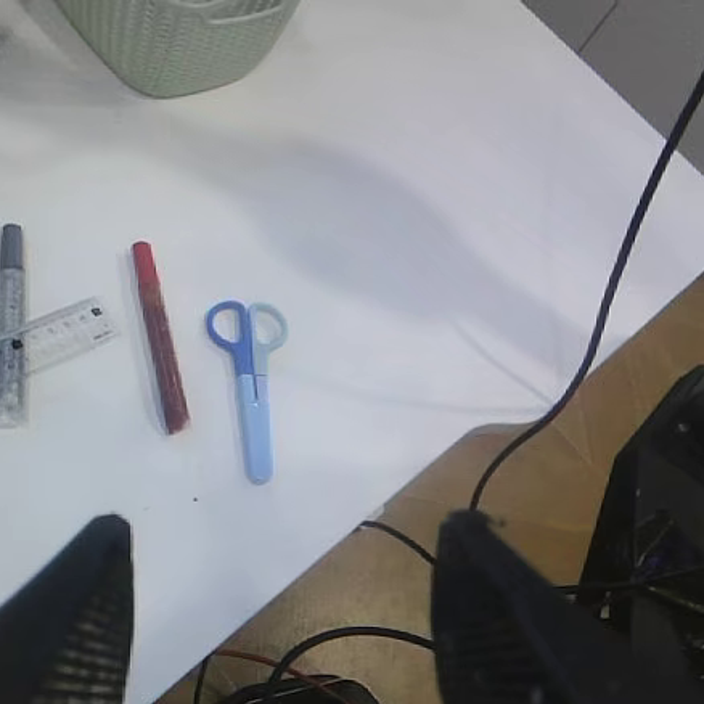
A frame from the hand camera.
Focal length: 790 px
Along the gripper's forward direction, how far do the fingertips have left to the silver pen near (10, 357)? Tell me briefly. Estimated 0.30 meters.
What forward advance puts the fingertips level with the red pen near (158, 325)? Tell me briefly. 0.35 meters more.
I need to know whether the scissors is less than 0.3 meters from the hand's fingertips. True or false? false
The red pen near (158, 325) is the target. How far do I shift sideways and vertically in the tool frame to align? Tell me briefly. Shift 0.07 meters to the left and 0.08 meters down.
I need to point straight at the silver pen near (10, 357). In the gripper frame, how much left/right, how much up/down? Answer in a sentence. Move the gripper 0.15 meters to the left and 0.08 meters down.
